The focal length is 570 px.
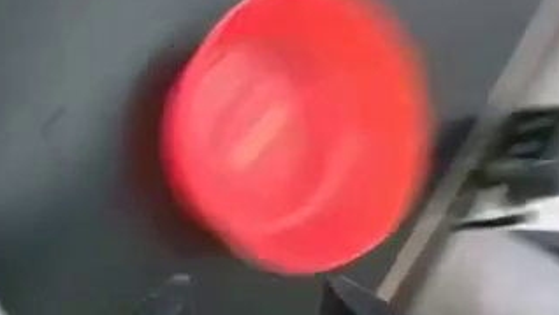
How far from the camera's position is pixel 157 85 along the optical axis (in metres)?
0.247

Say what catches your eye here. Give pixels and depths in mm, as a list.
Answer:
- red bowl (294, 124): 281 mm

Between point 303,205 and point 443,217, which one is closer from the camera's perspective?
point 303,205

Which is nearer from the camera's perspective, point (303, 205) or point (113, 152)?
point (113, 152)

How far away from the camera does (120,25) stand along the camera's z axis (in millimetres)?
238

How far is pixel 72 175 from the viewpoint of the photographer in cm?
22.6

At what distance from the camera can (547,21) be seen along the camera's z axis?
40.4 centimetres

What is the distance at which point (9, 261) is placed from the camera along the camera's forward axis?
0.212 metres

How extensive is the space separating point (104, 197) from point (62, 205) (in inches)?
0.71

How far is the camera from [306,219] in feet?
0.874

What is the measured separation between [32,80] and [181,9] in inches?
2.89

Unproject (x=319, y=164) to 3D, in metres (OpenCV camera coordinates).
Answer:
(0.018, 0.004, 0.286)

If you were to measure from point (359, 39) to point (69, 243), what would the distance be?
0.510ft

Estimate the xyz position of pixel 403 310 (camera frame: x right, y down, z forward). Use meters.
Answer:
(0.069, 0.087, 0.329)

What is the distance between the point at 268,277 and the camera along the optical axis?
0.914ft

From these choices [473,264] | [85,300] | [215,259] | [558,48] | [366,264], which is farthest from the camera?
[558,48]

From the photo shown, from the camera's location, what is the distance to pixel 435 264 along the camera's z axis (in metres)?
0.341

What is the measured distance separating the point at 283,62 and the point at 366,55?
38 mm
